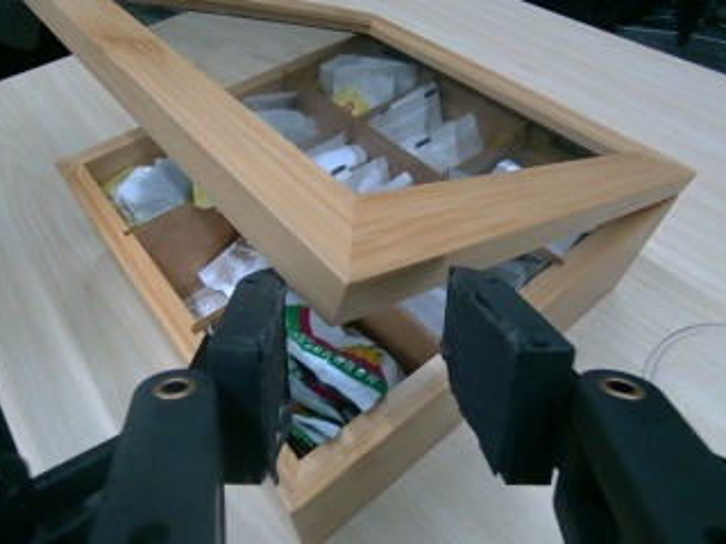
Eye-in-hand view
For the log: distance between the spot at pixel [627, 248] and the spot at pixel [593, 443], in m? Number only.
0.210
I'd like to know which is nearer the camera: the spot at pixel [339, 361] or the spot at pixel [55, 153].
spot at pixel [339, 361]
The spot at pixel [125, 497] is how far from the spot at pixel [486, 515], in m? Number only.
0.211
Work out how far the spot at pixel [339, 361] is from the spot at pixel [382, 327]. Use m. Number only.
0.040
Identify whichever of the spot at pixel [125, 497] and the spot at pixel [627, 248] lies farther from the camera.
spot at pixel [627, 248]
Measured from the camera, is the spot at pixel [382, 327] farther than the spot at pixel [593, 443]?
yes
